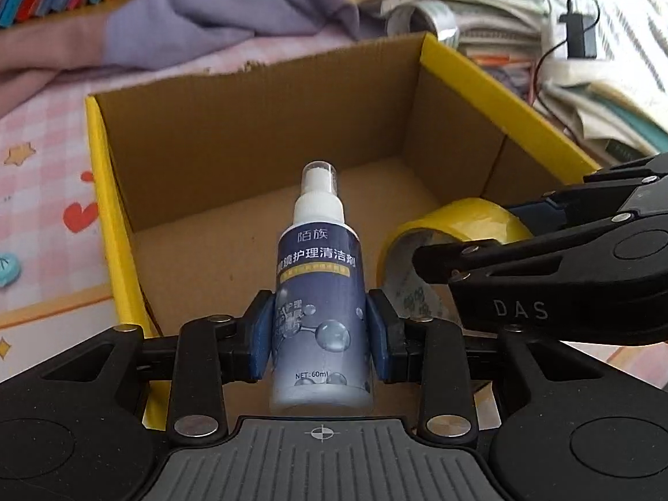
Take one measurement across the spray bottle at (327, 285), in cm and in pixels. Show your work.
Physical size: about 3.0 cm
Edges: (276, 285), (365, 286)
Size in the image = sqrt((365 - 276)^2 + (286 - 285)^2) = 89 px
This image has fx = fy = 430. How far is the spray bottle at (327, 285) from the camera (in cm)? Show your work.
Distance = focal length * physical size / size in the image = 430 * 3.0 / 89 = 14.5 cm
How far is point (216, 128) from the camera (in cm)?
26.8
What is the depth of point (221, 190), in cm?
30.7
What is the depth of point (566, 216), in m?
0.183
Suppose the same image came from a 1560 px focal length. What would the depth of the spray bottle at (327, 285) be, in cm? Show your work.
Distance = focal length * physical size / size in the image = 1560 * 3.0 / 89 = 52.6 cm
